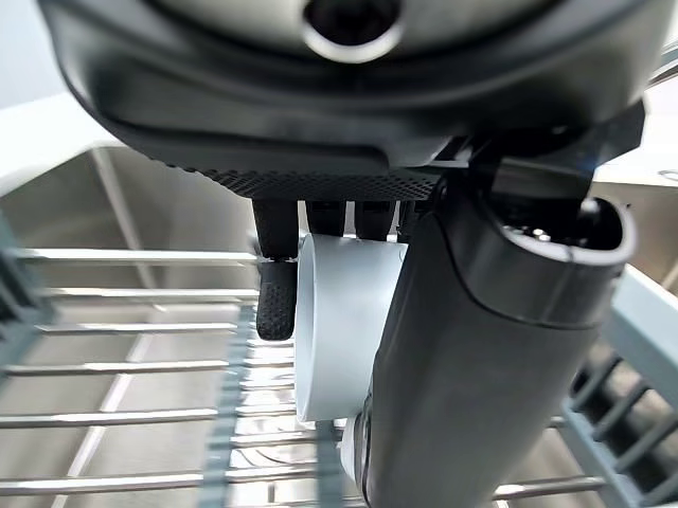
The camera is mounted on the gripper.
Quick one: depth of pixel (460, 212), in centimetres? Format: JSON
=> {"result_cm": 6.5}
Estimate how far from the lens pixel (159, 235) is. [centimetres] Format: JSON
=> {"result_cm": 35.4}
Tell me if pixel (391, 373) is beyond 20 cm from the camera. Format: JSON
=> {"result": false}
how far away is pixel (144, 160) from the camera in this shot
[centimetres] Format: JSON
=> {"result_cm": 34.5}
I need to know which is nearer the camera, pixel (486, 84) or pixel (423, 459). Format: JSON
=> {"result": "pixel (486, 84)"}
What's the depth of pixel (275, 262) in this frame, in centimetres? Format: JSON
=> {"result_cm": 14.7}
